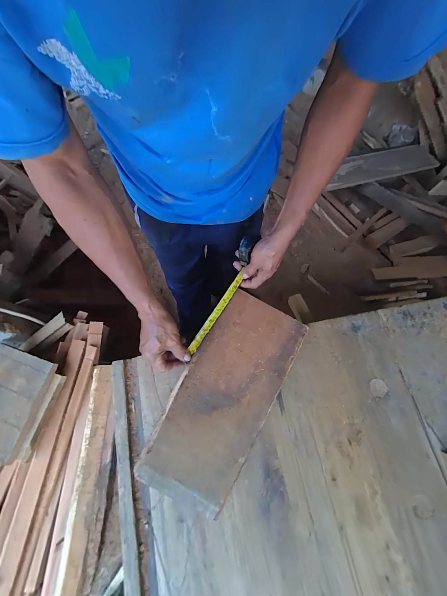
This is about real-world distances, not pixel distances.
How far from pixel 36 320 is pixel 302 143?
0.832m

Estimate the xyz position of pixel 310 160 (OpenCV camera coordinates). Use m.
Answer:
(0.137, -0.217, 0.371)

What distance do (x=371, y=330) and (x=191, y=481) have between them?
0.460m

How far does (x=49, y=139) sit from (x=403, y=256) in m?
1.438

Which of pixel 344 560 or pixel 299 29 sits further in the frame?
pixel 344 560

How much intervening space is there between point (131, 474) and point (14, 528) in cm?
43.2

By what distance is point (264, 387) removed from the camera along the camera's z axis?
0.448 metres

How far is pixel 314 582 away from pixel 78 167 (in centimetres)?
72.1

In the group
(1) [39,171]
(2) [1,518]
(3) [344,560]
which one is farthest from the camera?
(2) [1,518]

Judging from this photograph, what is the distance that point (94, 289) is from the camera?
50.67 inches

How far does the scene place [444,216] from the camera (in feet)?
4.096

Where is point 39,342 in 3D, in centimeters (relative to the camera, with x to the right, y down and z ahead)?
(-53.8, 12.9, 68.7)

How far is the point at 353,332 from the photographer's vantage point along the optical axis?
1.646 ft

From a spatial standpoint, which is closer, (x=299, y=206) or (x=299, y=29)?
(x=299, y=29)

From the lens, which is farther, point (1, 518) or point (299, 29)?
point (1, 518)

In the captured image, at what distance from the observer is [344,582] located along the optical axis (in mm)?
383

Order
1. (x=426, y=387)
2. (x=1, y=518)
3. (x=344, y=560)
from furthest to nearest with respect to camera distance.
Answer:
(x=1, y=518)
(x=426, y=387)
(x=344, y=560)

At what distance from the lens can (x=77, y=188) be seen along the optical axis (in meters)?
0.311

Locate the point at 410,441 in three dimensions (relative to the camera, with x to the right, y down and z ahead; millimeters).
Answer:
(350, 268, 441)

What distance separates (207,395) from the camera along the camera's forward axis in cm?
44.6

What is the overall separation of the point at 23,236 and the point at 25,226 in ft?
0.169

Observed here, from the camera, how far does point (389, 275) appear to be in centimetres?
114.1

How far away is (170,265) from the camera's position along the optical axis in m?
0.693
